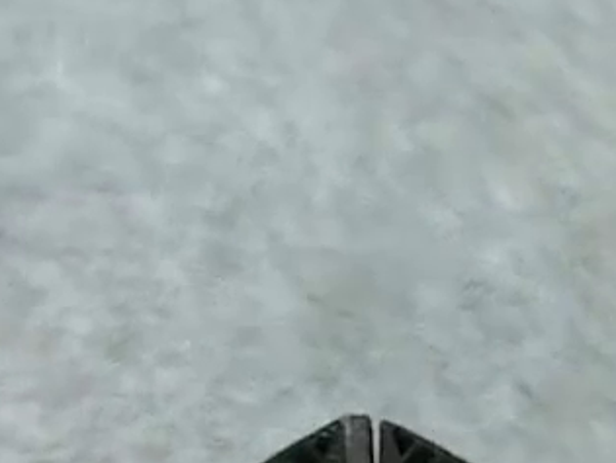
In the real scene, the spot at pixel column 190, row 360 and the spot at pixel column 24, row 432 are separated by 1.5 inches, point to point.
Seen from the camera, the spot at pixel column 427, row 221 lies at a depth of 8.2 inches.
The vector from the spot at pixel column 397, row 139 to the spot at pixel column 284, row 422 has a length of 2.8 inches.
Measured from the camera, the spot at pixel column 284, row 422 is 7.8 inches away.
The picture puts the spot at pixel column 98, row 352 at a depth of 8.0 inches.
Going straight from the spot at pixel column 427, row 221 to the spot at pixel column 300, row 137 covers 1.4 inches.
